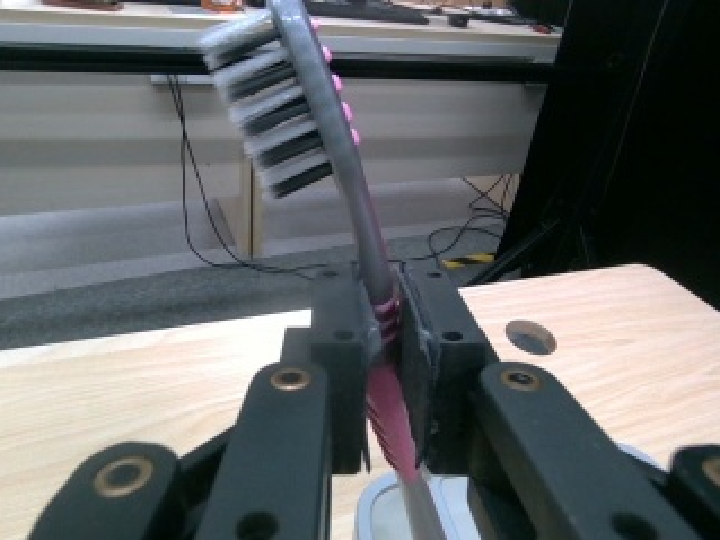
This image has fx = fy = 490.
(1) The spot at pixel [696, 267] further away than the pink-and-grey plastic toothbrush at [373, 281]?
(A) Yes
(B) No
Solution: A
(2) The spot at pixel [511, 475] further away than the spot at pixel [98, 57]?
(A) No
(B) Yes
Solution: A
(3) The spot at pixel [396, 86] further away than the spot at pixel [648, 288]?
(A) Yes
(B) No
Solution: A
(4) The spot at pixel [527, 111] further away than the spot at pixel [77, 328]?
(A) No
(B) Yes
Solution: B
